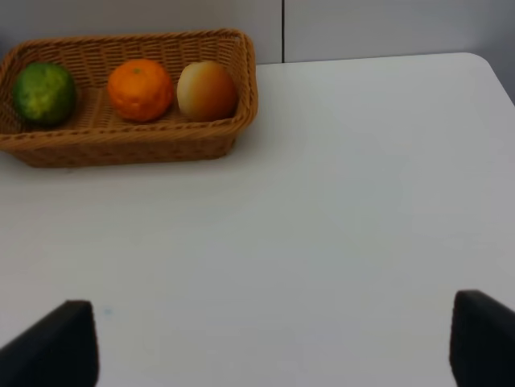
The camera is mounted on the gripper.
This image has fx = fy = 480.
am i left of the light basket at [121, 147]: No.
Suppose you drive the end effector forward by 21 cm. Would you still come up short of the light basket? Yes.
